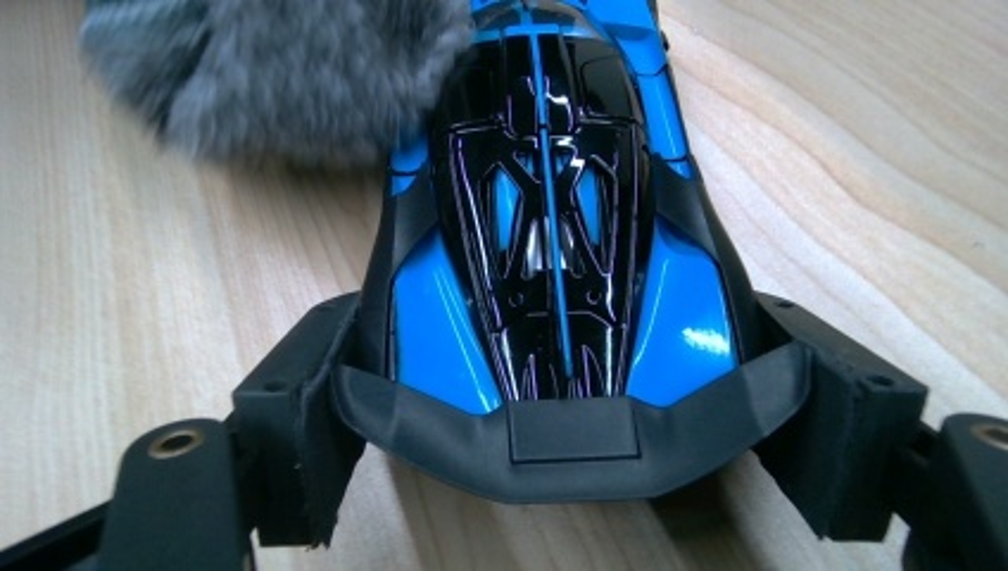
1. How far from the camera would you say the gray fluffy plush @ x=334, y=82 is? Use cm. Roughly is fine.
11 cm
